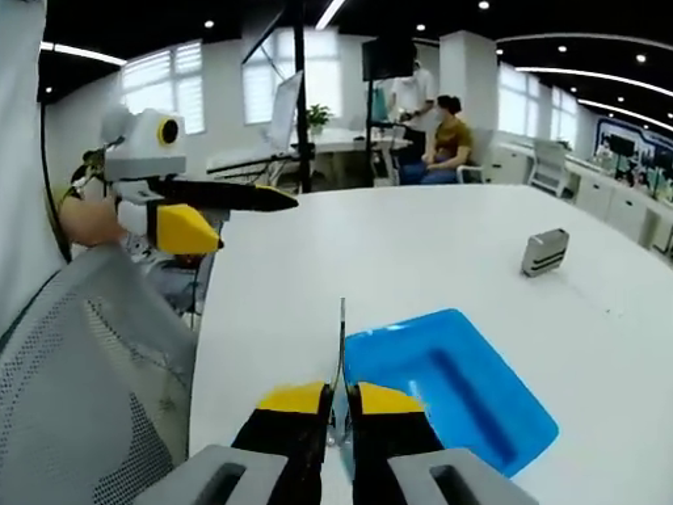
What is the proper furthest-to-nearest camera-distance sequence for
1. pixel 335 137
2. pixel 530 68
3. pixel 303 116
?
pixel 530 68
pixel 335 137
pixel 303 116

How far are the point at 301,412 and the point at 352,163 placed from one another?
2762mm

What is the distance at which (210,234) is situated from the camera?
0.141m

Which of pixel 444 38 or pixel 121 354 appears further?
pixel 444 38

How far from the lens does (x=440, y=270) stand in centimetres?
41.3

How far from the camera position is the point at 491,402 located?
19.1 centimetres

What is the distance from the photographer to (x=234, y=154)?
0.831 meters

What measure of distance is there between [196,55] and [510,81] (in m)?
5.242

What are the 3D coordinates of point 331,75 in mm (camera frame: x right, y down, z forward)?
(-81, -2633, 3526)

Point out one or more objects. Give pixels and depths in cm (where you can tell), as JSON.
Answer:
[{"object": "grey mesh chair", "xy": [87, 426]}, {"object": "container", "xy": [440, 387], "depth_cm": 22.7}, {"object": "tweezers", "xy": [341, 348]}]

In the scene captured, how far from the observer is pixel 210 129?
3547mm

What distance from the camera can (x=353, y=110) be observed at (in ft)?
12.621

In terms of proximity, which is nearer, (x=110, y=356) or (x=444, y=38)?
(x=110, y=356)

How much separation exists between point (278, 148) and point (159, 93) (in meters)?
3.904

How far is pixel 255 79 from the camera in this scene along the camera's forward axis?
335.3 centimetres

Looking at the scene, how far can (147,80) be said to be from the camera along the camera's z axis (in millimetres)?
2829

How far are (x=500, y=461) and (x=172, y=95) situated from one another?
182.71 inches

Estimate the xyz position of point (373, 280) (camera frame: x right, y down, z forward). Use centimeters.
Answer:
(5.3, 4.0, 39.5)
